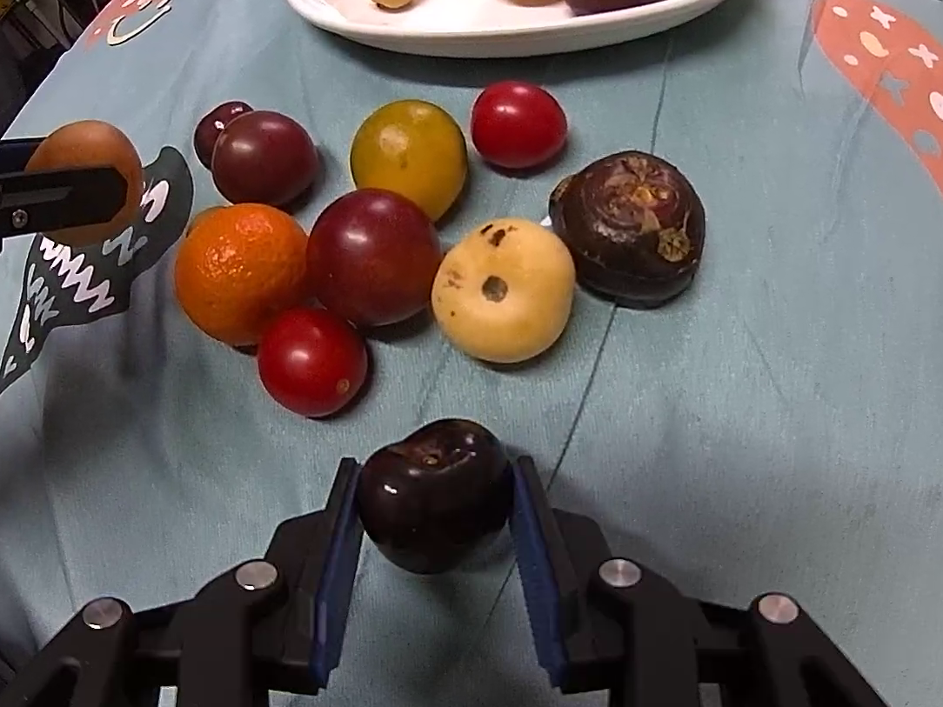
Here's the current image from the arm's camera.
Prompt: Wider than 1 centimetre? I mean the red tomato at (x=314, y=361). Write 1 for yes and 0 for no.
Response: 1

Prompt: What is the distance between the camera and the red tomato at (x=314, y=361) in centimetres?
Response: 14.2

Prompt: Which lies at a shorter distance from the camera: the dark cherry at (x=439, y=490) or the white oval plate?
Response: dark cherry

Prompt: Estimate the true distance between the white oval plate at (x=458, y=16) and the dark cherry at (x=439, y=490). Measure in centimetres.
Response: 21.1

